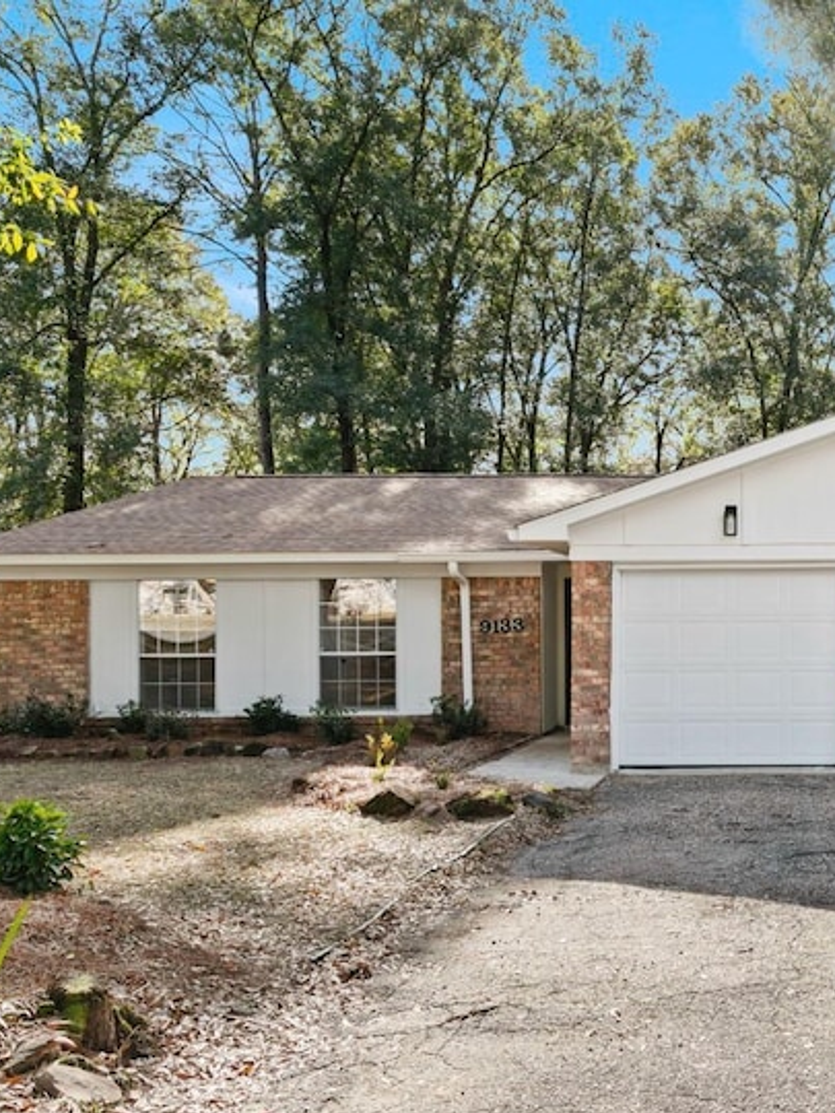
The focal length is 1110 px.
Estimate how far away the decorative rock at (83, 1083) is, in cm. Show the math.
Edges: (35, 1075), (123, 1097)
Actual size ~ 32.8 cm
Size in pixels = sqrt((123 - 35)**2 + (1097 - 1075)**2) = 91 px
Distance = focal length * actual size / size in pixels = 1110 * 32.8 / 91 = 400.1 cm
